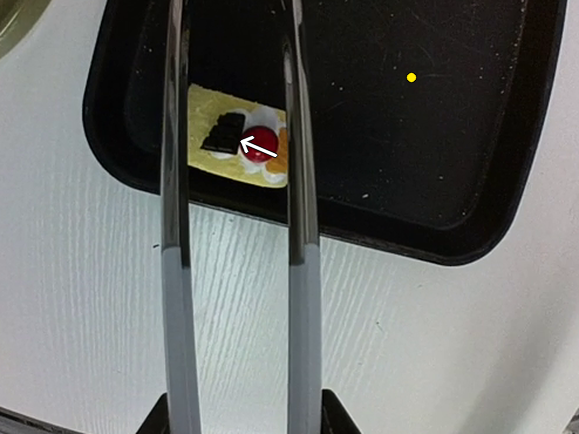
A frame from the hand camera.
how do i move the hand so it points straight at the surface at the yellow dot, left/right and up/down Right by 91 millimeters; up by 62 millimeters.
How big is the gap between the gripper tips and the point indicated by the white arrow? Approx. 98 millimeters.
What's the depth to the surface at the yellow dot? Approx. 201 millimeters.
